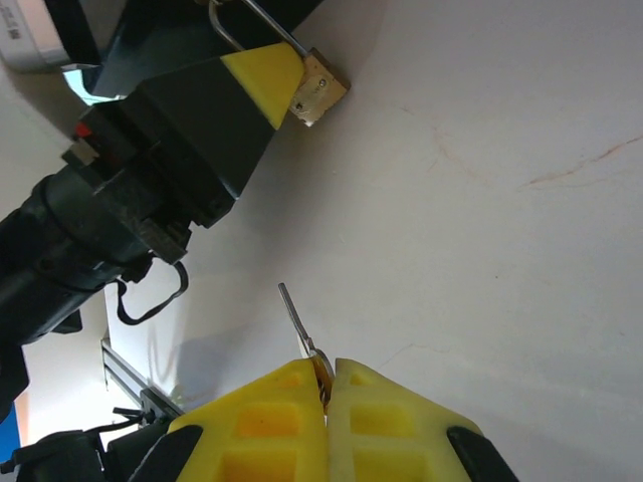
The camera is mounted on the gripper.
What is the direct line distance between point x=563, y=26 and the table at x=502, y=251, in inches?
3.1
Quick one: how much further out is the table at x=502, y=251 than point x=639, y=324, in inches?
1.1
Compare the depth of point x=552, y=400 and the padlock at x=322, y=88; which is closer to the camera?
point x=552, y=400
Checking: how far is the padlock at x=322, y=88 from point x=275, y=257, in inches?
4.5
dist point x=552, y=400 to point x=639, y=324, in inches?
1.6
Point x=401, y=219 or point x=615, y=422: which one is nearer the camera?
point x=615, y=422
